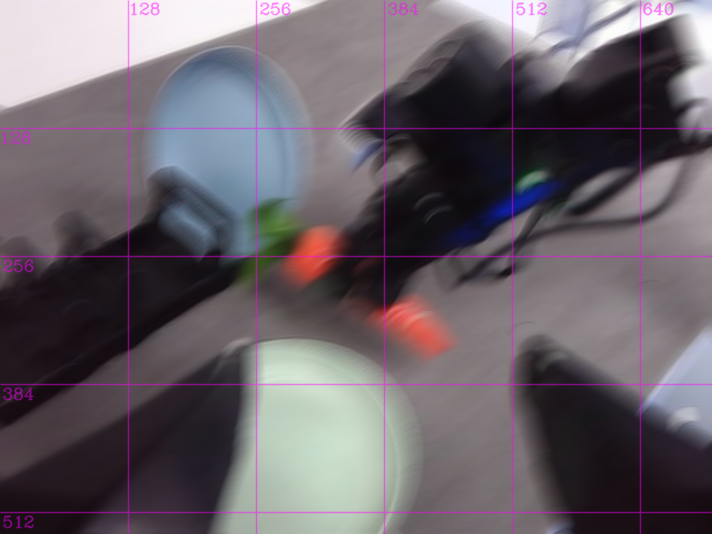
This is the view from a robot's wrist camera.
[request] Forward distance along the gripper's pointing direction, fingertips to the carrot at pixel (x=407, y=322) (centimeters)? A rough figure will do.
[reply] 36
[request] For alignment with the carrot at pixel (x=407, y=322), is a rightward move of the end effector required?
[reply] yes
